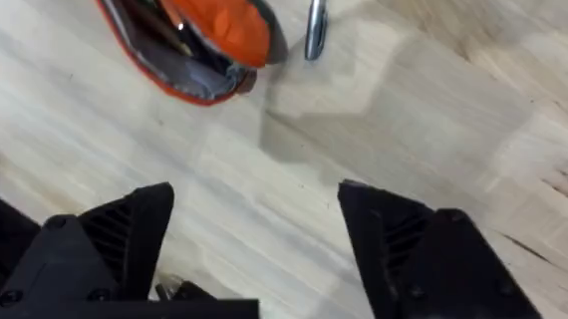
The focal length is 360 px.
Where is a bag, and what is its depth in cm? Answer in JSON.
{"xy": [194, 26], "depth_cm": 26.0}
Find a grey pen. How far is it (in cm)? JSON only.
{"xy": [316, 27], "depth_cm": 31.4}
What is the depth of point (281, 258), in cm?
42.2
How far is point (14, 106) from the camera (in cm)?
44.1
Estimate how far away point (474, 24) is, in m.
0.293
